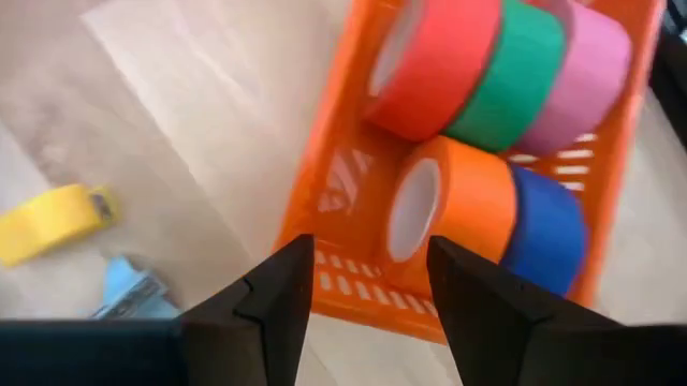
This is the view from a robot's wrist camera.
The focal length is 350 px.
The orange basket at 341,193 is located 2.3 inches from the end effector's fingertips.
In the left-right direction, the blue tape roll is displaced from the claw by 2.3 inches to the right.
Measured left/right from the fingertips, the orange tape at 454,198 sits 1.0 inches to the right.
